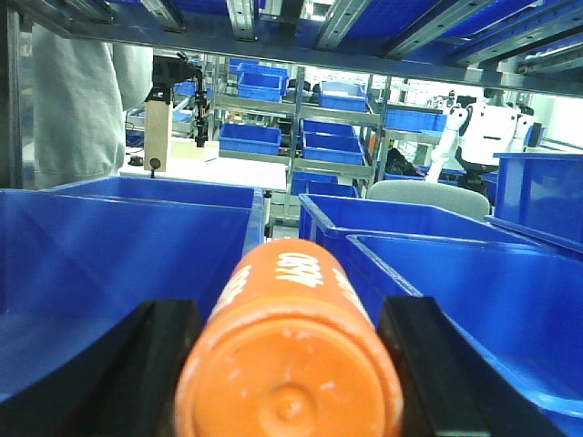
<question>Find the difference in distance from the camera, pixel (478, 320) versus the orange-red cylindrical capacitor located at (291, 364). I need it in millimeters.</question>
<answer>586 mm</answer>
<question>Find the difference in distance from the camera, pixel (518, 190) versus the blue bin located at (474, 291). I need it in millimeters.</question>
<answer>255 mm</answer>
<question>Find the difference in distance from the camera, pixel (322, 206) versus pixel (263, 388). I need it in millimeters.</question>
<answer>928 mm</answer>
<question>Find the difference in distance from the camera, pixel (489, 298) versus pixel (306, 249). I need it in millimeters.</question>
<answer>537 mm</answer>
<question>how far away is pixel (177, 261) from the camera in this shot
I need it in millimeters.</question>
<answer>627 mm</answer>
